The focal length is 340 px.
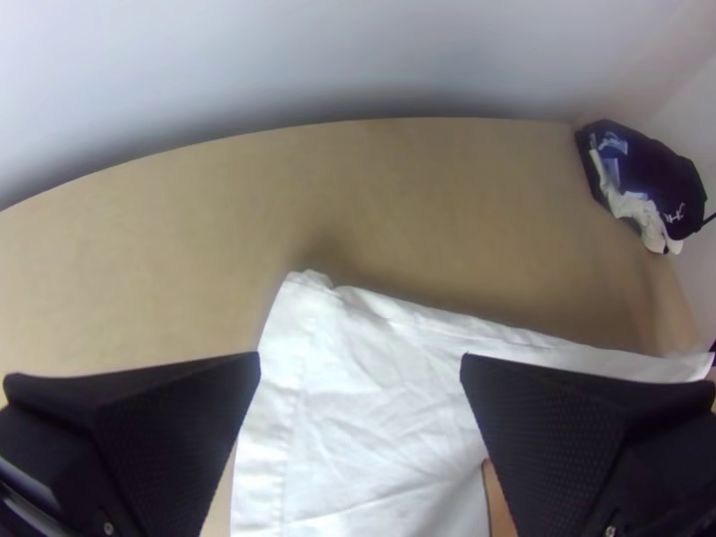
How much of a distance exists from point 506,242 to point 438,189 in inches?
3.45

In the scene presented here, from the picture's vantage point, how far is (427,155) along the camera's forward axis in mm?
337

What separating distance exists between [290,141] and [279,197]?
6.5 centimetres

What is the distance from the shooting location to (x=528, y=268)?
31.8 cm

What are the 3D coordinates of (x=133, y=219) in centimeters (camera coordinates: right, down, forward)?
(-16.2, -3.6, 20.9)

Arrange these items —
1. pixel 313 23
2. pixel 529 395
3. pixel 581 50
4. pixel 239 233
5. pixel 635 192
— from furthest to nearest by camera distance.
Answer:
1. pixel 581 50
2. pixel 635 192
3. pixel 313 23
4. pixel 239 233
5. pixel 529 395

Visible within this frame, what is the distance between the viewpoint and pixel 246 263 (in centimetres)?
22.5

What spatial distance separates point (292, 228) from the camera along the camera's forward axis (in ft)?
0.814

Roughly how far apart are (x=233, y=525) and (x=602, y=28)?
0.910m

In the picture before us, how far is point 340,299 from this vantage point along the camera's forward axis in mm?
221

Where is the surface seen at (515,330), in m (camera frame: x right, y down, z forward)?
(0.127, 0.050, 0.253)

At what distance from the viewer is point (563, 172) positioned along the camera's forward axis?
0.446 m

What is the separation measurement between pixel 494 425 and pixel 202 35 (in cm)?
36.9

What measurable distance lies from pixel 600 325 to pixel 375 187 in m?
0.305

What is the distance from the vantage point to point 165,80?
27.2cm

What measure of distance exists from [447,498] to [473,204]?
0.268 metres

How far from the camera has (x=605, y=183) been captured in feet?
1.454

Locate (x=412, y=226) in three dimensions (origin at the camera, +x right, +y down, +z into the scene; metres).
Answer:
(0.046, -0.036, 0.288)

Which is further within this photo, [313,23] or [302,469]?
[313,23]

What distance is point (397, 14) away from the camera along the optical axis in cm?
32.4

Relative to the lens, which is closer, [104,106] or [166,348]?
[166,348]

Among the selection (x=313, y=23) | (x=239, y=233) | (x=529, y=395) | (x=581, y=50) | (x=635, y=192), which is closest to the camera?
(x=529, y=395)
